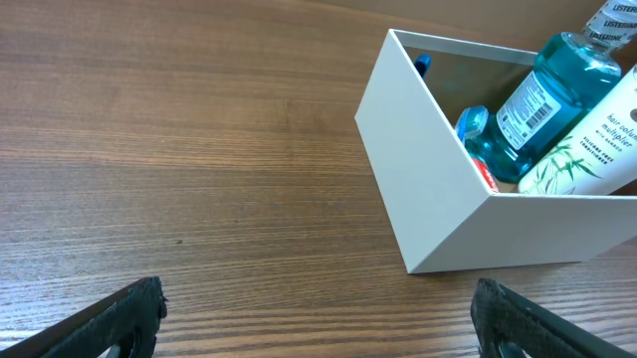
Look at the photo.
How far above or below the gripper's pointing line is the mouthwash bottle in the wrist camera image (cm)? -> up 3.3 cm
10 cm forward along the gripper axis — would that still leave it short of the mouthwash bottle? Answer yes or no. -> yes
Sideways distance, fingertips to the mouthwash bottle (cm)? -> right 21.0 cm
